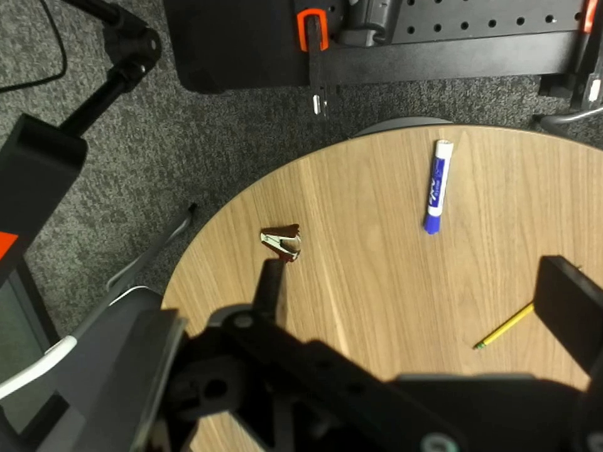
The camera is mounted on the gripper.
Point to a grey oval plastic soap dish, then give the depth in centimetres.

The camera can't see the grey oval plastic soap dish from here.

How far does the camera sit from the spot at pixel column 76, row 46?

141.6 cm.

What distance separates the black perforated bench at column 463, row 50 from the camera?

46.1 cm.

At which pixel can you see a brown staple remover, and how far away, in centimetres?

column 282, row 242, 64.6 cm

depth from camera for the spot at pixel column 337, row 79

50.8 cm.

